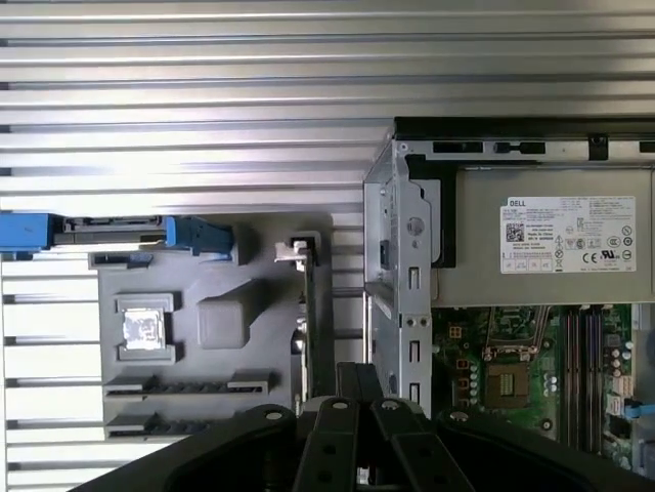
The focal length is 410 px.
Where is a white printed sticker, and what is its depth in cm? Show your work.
Position in the image: (565, 234)
Edges: (500, 235), (634, 233)
Size in the image = √((634 - 500)² + (235 - 233)²) = 134 px
Physical size ≈ 7.7 cm
Distance = focal length · physical size / size in the image = 410 · 7.7 / 134 = 23.6 cm
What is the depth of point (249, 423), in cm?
10.1
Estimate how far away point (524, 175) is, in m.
0.224
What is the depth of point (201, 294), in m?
0.370
